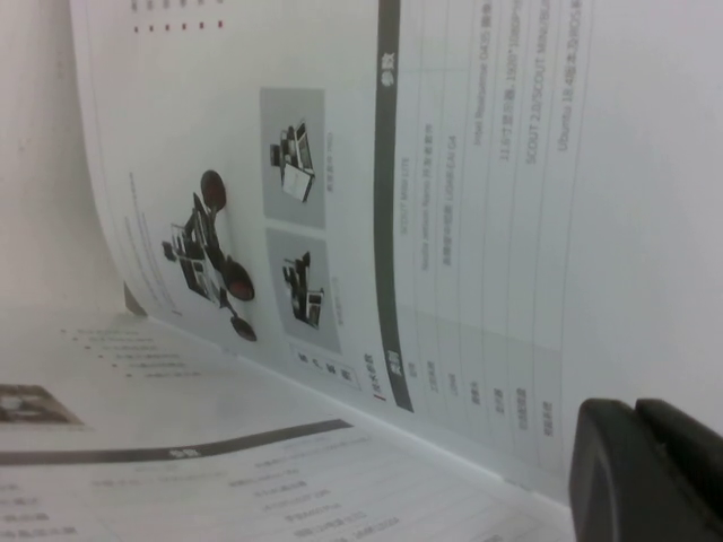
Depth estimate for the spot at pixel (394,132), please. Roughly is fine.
roughly 20 cm
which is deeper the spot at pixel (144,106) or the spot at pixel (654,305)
the spot at pixel (144,106)
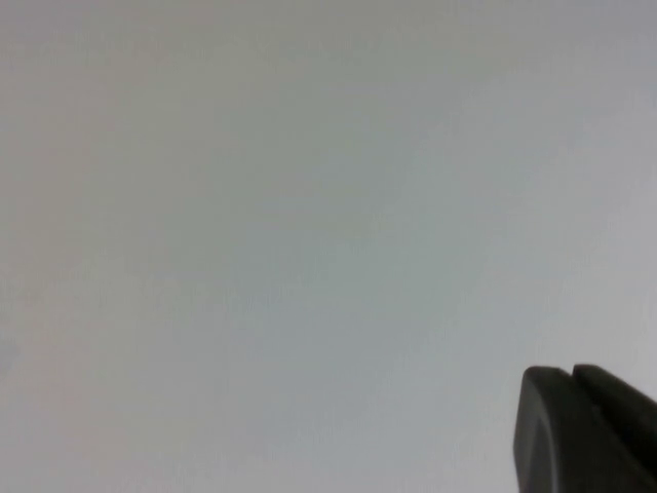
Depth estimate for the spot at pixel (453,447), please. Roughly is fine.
roughly 53 cm
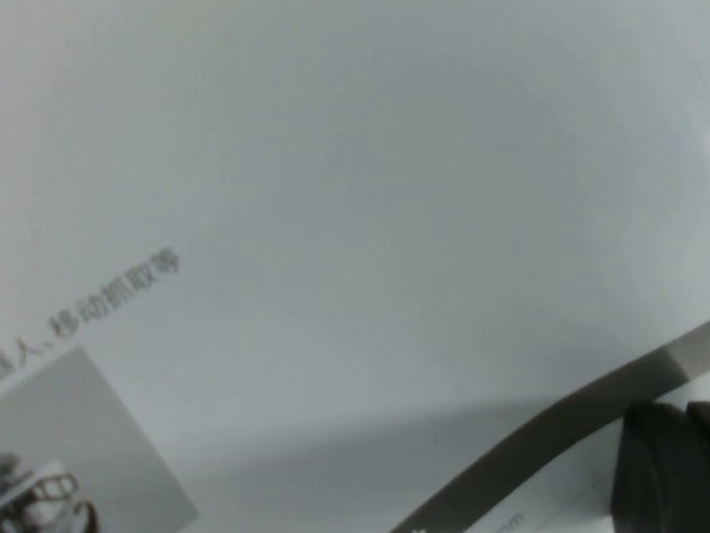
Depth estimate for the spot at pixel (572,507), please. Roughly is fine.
roughly 11 cm
